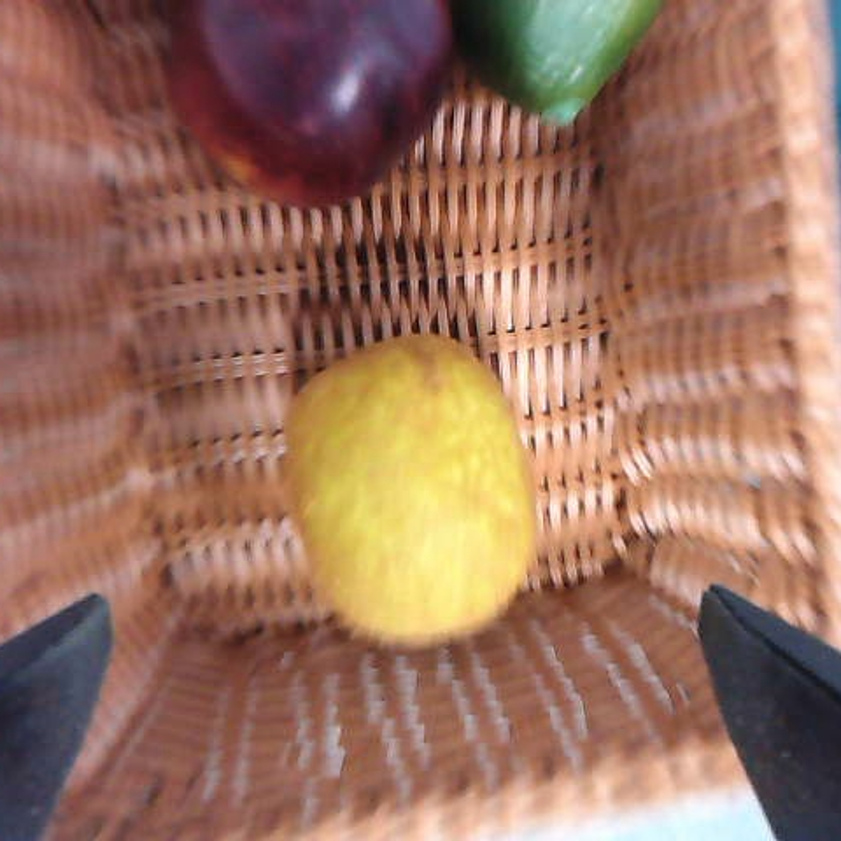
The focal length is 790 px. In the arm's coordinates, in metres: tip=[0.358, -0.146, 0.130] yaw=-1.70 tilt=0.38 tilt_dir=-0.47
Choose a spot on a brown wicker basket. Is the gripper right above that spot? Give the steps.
Brown wicker basket: pixel (106, 319)
Where the gripper would land: (383, 555)
Gap right in the picture ≈ -0.067 m
Gap up in the picture ≈ 0.056 m
Picture right, in the arm's axes = (cos(yaw), sin(yaw)) = (cos(-1.70), sin(-1.70)) = (-0.129, -0.992)
Picture up, in the arm's axes = (-sin(yaw), cos(yaw)) = (0.992, -0.129)
Move = gap right × picture right + gap up × picture up = -0.067 × (-0.129, -0.992) + 0.056 × (0.992, -0.129) = (0.064, 0.059) m
Goal = tip + move = (0.358, -0.146) + (0.064, 0.059) = (0.422, -0.087) m
Distance to move = √(0.064² + 0.059²) = 0.087 m
Lined up (within 0.02 m)? 0.087 ≥ 0.02, so no
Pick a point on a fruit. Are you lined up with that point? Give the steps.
Fruit: pixel (409, 480)
Where the gripper would land: (383, 555)
Gap right in the picture ≈ 0.006 m
Gap up in the picture ≈ 0.017 m
Picture right, in the arm's axes = (cos(yaw), sin(yaw)) = (cos(-1.70), sin(-1.70)) = (-0.129, -0.992)
Picture up, in the arm's axes = (-sin(yaw), cos(yaw)) = (0.992, -0.129)
Move = gap right × picture right + gap up × picture up = 0.006 × (-0.129, -0.992) + 0.017 × (0.992, -0.129) = (0.016, -0.008) m
Goal = tip + move = (0.358, -0.146) + (0.016, -0.008) = (0.374, -0.154) m
Distance to move = √(0.016² + (-0.008)²) = 0.018 m
Lined up (within 0.02 m)? 0.018 < 0.02, so yes
